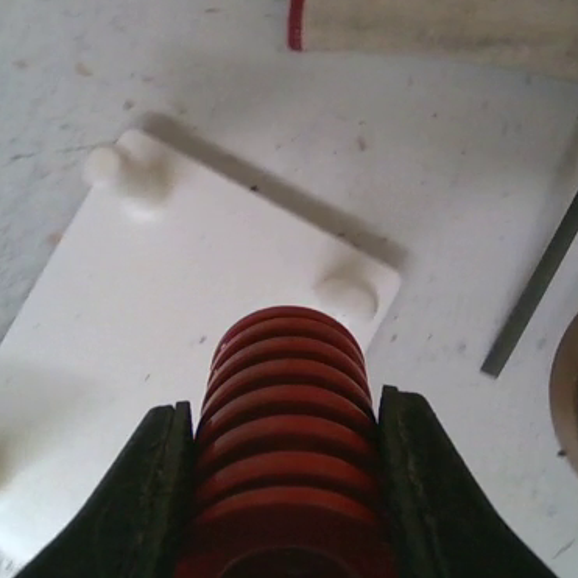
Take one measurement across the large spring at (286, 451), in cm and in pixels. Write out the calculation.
Real span ≈ 2.6 cm
Endpoints: (195, 451), (376, 451)
Apparent span = 376 - 195 = 181 px
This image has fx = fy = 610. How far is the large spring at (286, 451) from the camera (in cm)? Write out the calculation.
Depth = focal length × real span / apparent span = 610 × 2.6 / 181 = 8.8 cm
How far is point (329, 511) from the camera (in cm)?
7.3
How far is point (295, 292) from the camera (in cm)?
23.3
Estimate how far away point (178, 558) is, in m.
0.074
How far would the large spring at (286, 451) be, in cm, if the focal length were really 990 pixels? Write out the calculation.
Depth = focal length × real span / apparent span = 990 × 2.6 / 181 = 14.2 cm
